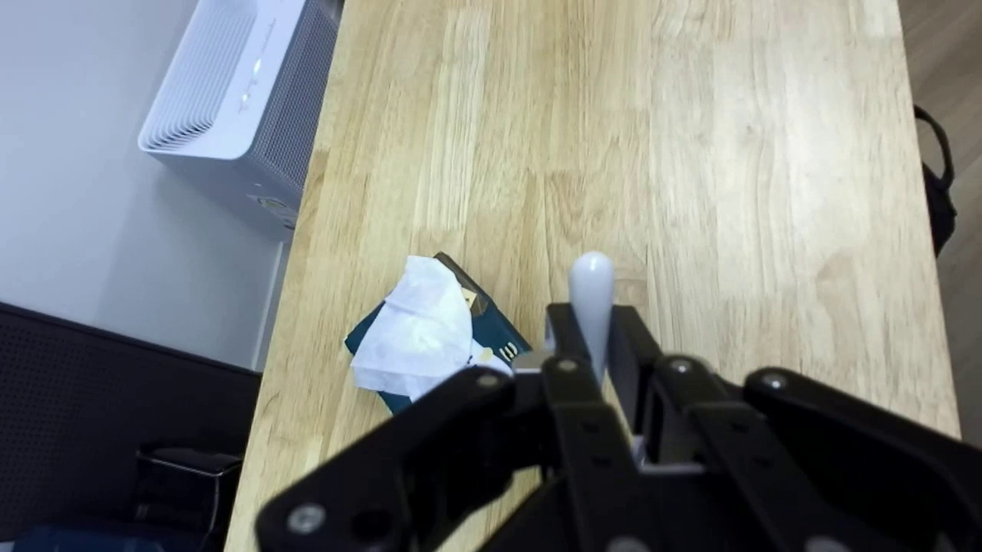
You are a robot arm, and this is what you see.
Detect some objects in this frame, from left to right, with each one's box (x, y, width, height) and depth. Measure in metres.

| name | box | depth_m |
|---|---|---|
| white air purifier | [138, 0, 203, 241] | 0.893 |
| dark green box | [344, 252, 187, 161] | 0.428 |
| white tissue | [351, 256, 159, 145] | 0.431 |

